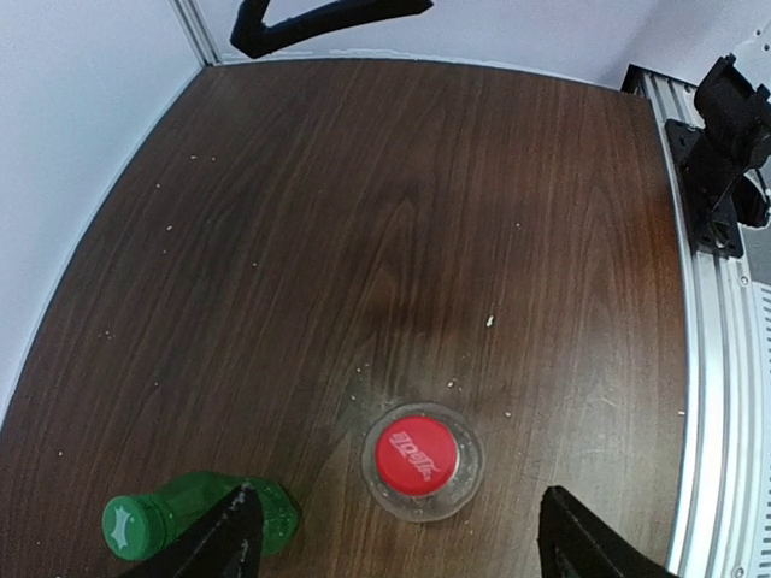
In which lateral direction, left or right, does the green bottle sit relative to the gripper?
left
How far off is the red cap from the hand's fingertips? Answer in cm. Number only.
4.4
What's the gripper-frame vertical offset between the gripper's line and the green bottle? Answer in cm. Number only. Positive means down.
5.2
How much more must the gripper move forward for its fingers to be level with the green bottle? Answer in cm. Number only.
1.5
